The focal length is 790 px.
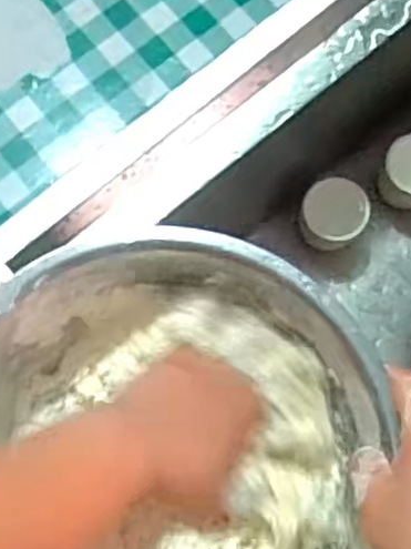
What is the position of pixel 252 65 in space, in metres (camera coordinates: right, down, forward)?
(0.038, -0.170, 0.646)

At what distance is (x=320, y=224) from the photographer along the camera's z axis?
80.7 centimetres

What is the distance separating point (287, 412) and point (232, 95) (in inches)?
10.60

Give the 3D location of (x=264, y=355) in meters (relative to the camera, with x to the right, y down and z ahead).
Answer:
(0.038, 0.052, 0.511)

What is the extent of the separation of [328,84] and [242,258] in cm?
22.9

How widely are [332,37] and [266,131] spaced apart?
0.100 meters

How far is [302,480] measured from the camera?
1.621 feet

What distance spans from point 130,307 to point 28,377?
0.087 meters

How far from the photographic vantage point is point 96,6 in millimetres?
712

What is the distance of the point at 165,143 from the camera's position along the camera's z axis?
624 mm

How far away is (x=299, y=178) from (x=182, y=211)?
266 millimetres

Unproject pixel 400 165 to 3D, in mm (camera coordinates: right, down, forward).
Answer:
(200, -112, 821)

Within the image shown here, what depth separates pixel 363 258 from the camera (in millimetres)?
867

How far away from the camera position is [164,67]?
2.269 ft

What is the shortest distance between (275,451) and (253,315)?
90 millimetres

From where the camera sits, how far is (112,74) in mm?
690

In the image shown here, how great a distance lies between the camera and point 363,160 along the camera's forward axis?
906 millimetres

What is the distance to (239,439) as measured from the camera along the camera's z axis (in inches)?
18.65
